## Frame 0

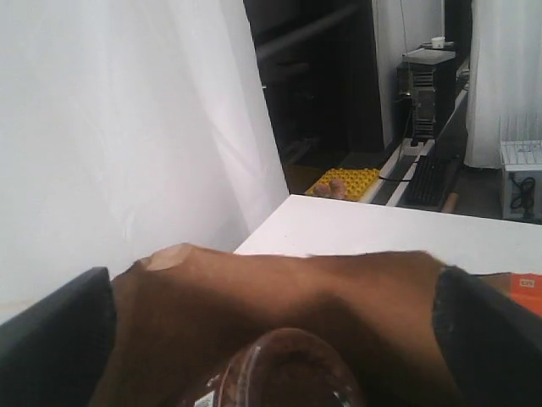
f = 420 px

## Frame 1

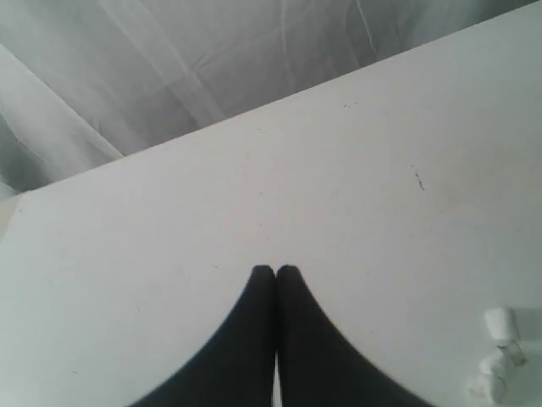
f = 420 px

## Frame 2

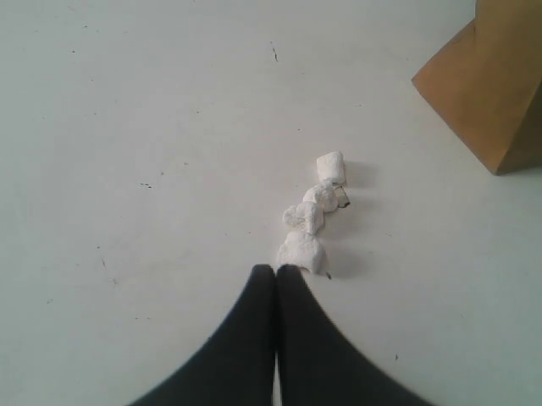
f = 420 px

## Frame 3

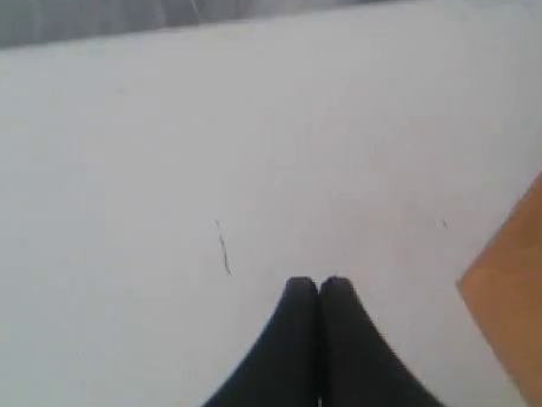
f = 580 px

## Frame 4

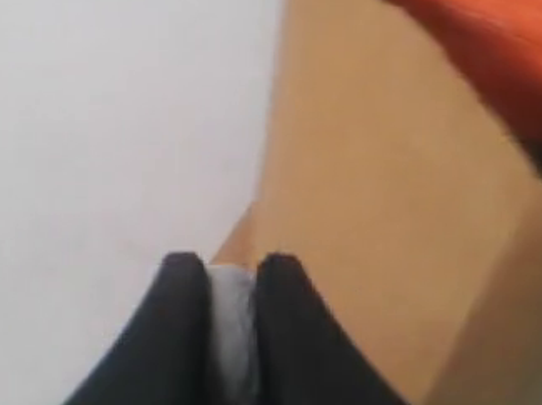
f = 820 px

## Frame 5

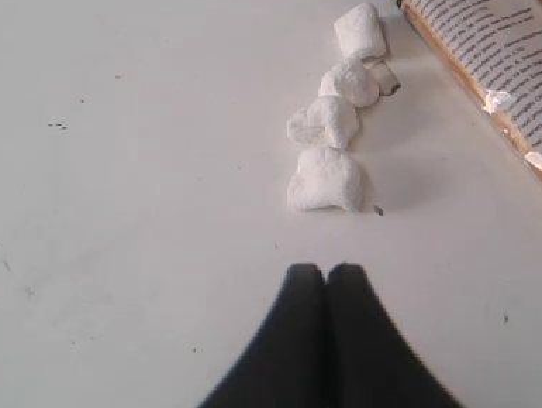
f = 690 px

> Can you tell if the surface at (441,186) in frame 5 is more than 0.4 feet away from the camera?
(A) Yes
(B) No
(A)
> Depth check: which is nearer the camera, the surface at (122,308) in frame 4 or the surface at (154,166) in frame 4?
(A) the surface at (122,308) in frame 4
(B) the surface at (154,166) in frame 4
(A)
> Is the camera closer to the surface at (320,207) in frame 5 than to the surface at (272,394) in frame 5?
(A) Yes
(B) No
(B)
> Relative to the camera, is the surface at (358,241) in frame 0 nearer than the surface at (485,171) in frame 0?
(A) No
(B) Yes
(B)
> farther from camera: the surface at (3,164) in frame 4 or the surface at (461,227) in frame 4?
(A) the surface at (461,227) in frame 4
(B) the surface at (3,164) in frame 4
(B)
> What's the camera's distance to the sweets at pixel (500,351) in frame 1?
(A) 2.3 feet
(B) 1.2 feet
(B)
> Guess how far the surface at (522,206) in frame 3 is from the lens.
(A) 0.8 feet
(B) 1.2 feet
(B)
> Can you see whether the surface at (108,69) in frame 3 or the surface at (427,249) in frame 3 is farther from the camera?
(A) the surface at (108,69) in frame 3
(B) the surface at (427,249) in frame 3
(A)
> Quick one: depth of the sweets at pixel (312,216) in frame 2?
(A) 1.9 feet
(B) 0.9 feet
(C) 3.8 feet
(B)
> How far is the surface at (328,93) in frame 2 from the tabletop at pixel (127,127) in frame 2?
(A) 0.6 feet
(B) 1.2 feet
(A)
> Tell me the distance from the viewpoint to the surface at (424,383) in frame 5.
0.3 feet
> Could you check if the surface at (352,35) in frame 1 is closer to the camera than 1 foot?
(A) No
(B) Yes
(A)
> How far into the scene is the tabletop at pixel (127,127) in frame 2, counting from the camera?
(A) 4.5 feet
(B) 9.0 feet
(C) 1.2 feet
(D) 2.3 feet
(C)
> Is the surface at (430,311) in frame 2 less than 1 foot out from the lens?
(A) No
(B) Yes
(B)
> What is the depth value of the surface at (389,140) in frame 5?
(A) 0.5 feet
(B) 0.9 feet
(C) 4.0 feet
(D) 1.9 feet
(B)
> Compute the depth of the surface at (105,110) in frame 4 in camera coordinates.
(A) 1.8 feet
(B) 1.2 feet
(A)
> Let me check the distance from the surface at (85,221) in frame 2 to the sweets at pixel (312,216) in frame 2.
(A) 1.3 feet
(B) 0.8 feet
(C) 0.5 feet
(C)
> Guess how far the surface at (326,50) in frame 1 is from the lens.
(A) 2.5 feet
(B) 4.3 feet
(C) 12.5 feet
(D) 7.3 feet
(A)
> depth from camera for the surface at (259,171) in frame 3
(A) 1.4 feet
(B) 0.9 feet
(A)
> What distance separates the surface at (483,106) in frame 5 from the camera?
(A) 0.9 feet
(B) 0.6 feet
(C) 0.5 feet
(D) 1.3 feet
(A)
